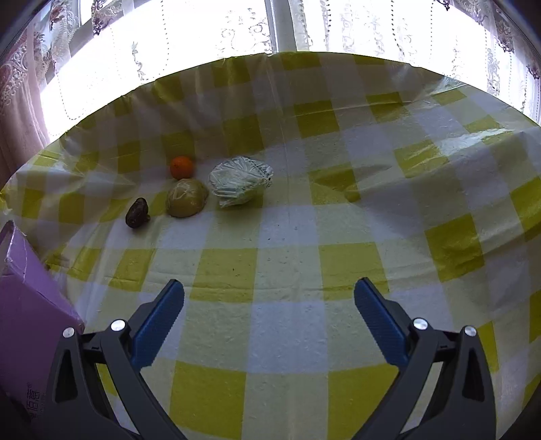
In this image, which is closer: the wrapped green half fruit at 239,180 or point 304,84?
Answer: the wrapped green half fruit at 239,180
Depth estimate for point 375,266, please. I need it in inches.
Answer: 6.4 in
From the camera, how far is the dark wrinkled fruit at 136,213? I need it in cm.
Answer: 22.9 cm
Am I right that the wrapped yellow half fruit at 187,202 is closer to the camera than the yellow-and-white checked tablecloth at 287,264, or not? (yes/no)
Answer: no
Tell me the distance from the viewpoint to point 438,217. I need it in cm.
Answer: 15.8 cm
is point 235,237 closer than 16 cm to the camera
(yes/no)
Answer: no
